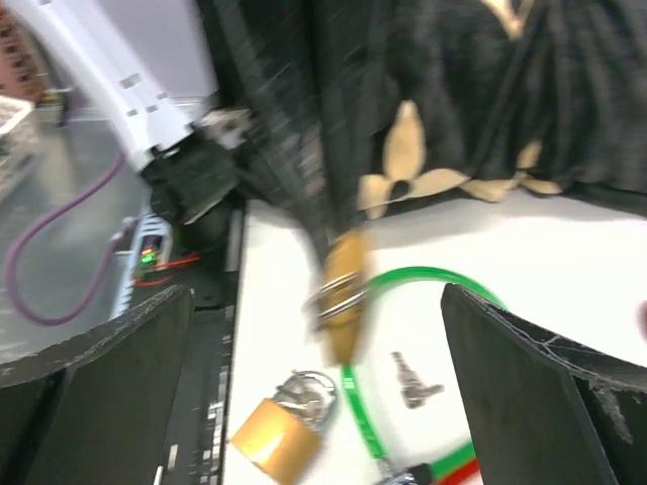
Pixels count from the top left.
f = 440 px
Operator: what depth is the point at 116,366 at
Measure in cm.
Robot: 9.4 cm
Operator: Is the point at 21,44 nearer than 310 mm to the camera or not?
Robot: No
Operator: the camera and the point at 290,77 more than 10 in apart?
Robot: No
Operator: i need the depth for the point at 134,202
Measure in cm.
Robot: 57.7 cm
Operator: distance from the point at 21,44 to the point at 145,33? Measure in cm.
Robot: 18.0 cm
